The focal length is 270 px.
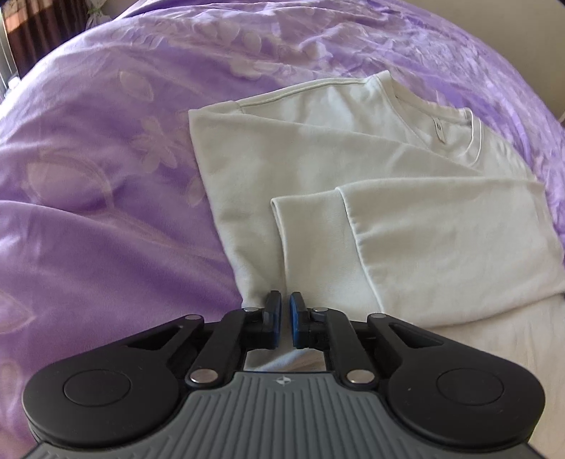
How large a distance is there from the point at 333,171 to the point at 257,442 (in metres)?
0.188

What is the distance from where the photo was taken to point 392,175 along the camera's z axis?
21.4cm

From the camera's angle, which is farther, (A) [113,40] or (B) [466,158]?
(B) [466,158]

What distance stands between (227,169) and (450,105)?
13.54 inches

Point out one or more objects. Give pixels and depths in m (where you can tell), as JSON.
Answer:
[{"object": "cream long-sleeved sweatshirt", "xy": [317, 168], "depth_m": 0.198}, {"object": "pale wall", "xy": [532, 18]}, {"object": "purple bed cover", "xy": [103, 175], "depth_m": 0.150}]

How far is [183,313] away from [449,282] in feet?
0.645

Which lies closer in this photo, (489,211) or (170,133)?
(170,133)

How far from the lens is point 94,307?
11.2 cm

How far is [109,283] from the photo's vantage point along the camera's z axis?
124mm

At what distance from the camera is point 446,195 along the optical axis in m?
0.225

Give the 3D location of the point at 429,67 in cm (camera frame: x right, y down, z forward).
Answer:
(26.3, -29.5, 35.9)

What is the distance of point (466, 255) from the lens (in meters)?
0.199

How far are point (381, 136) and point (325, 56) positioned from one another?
0.449 feet

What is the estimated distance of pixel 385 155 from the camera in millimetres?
220

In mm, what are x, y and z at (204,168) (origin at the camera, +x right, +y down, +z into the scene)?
(-55, -43, 178)

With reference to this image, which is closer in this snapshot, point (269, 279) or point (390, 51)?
point (269, 279)

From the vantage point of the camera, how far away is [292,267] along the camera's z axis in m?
0.159

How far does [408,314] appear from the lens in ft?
0.523
